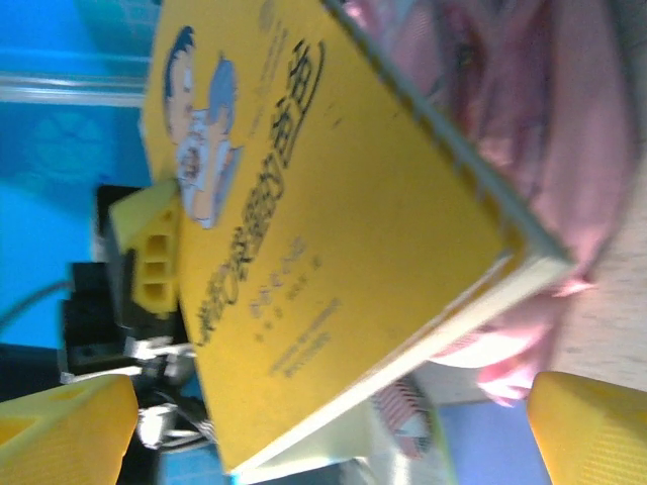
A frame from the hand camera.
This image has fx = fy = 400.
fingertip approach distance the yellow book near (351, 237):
1.6 cm
